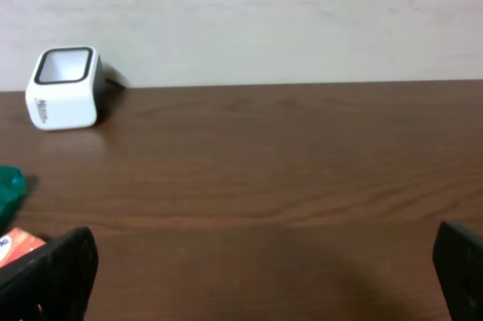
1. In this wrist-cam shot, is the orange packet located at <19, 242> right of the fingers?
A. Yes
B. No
B. No
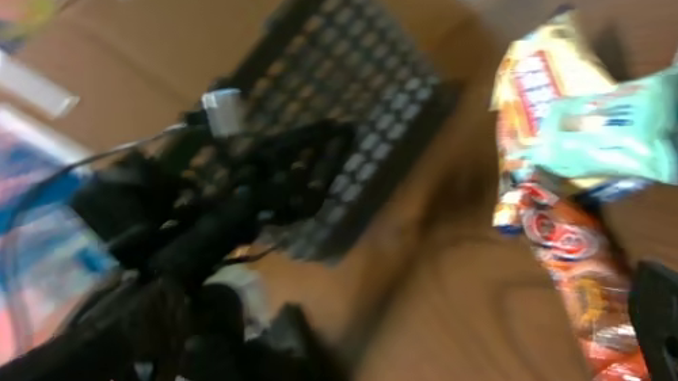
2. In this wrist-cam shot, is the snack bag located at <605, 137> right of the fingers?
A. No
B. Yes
B. Yes
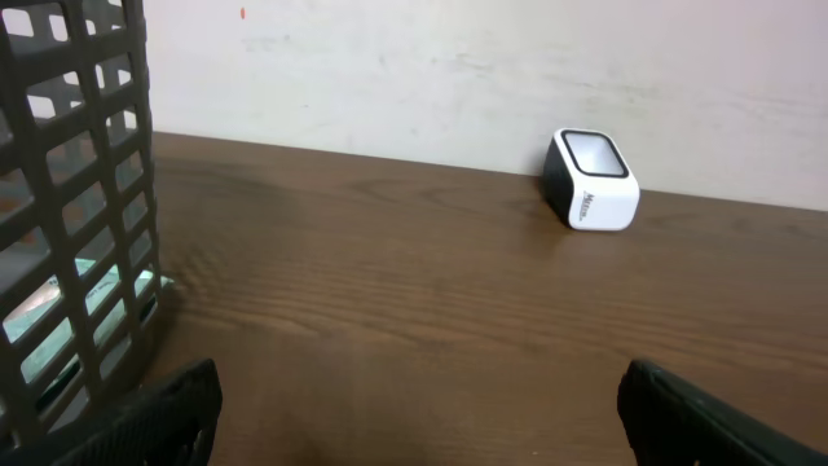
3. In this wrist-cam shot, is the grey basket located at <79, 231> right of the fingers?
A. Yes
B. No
B. No
